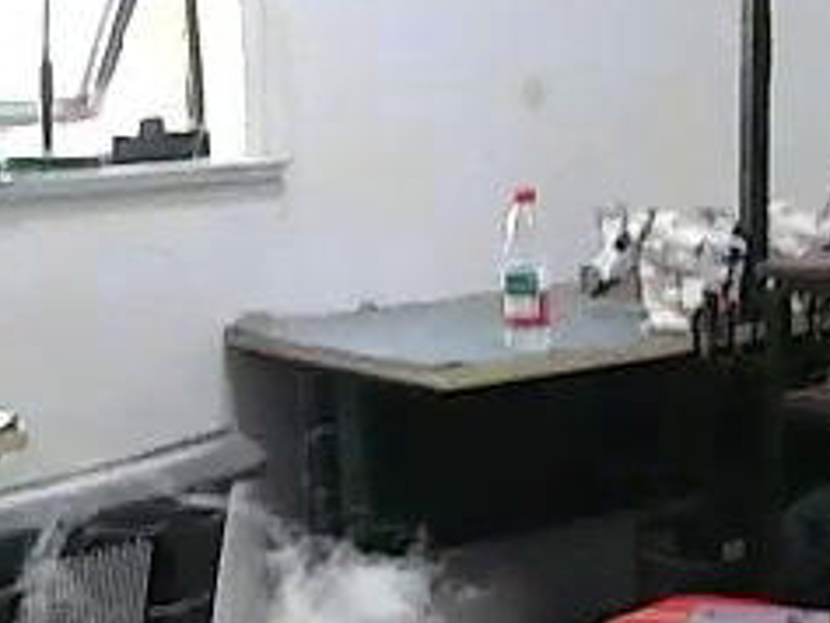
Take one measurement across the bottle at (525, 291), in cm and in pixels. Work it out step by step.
Physical size ~ 20.5 cm
Opposite edges: (520, 190), (528, 351)
Size in pixels = sqrt((528 - 520)**2 + (351 - 190)**2) = 161 px
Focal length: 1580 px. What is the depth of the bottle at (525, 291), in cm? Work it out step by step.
Depth = focal length * physical size / size in pixels = 1580 * 20.5 / 161 = 201.2 cm
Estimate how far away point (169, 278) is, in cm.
223.1
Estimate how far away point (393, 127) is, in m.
2.370
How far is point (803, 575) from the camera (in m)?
1.839
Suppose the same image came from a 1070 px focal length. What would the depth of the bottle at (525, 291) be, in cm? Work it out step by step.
Depth = focal length * physical size / size in pixels = 1070 * 20.5 / 161 = 136.2 cm
